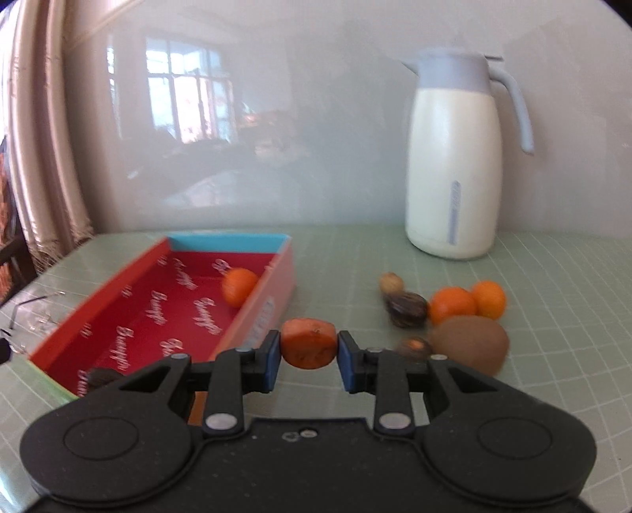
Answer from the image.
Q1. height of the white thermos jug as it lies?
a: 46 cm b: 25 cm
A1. b: 25 cm

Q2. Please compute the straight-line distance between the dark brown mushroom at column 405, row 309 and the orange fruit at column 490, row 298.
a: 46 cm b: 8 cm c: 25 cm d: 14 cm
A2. b: 8 cm

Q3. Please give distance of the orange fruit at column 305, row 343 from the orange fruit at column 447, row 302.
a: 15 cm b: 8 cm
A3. a: 15 cm

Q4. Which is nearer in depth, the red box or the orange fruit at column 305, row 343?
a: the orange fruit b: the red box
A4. a: the orange fruit

